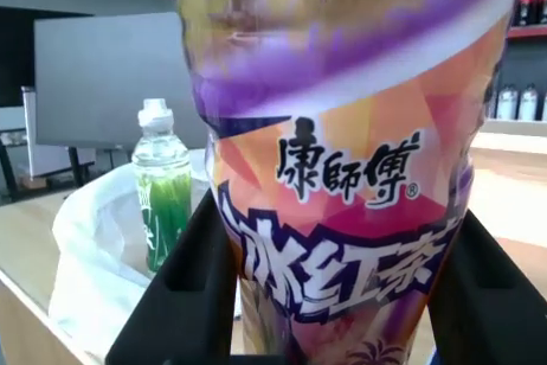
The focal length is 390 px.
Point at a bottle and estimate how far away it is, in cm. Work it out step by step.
Location: (161, 153)
Edge pixels: (137, 188), (190, 180)
Apparent span = sqrt((190 - 137)**2 + (188 - 180)**2) = 54 px
Physical span ~ 5.9 cm
Distance from the camera = focal length * physical span / apparent span = 390 * 5.9 / 54 = 42.6 cm
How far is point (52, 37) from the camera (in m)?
0.903
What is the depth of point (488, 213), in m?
0.601
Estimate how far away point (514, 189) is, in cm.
57.3
